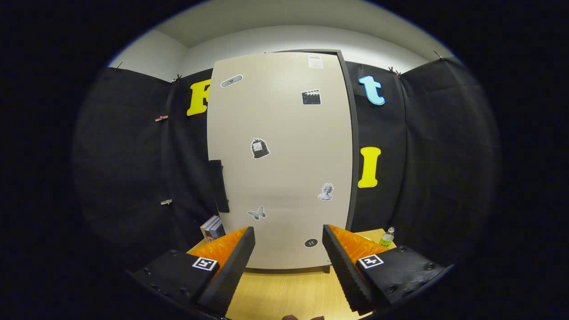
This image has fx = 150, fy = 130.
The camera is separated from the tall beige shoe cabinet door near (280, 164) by 34.2 cm.
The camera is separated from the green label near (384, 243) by 44.6 cm.
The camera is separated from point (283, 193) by 35.0 cm.
